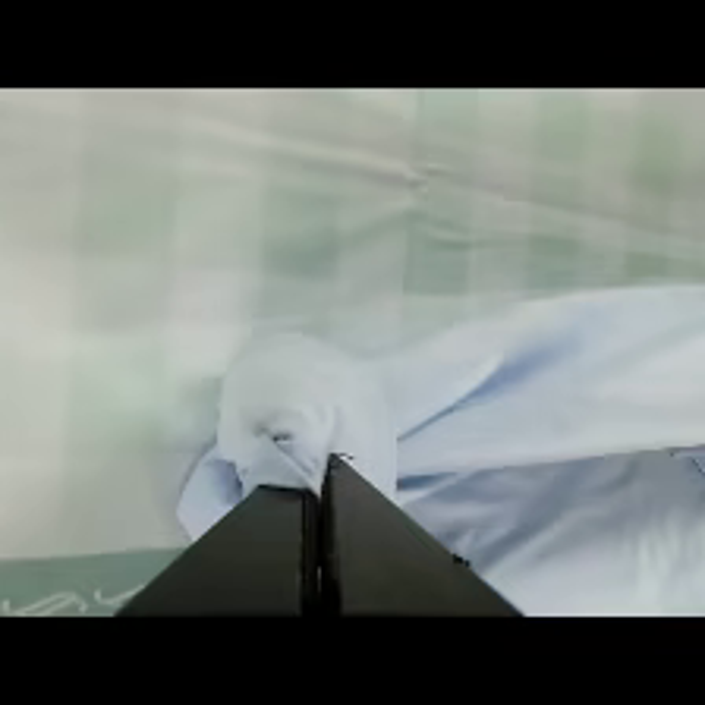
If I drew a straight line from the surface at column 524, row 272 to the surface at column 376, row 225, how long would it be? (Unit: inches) 3.8 in.
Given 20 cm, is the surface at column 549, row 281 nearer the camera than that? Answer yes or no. No.
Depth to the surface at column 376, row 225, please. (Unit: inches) 14.2 in.
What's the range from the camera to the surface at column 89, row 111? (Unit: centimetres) 29.6 cm.
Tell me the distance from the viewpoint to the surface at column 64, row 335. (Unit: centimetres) 29.4 cm.
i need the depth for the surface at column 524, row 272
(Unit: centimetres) 40.6 cm.
